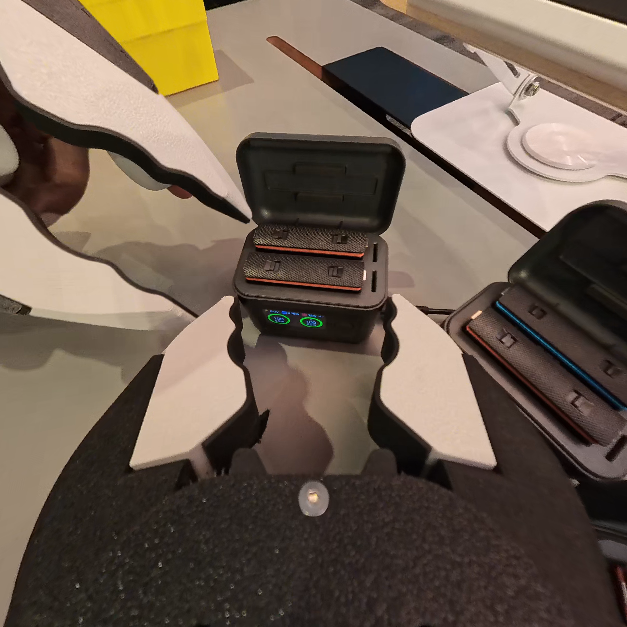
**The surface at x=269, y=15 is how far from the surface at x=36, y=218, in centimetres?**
Roughly 54.4 cm.

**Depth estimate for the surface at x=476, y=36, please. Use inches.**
The depth is 5.8 in.

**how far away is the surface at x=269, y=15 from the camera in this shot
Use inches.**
Approximately 16.2 in.

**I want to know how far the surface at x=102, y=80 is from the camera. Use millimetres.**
It's about 88 mm away.

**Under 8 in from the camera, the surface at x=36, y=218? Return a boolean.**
True

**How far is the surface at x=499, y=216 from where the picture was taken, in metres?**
Roughly 0.208 m from the viewpoint.

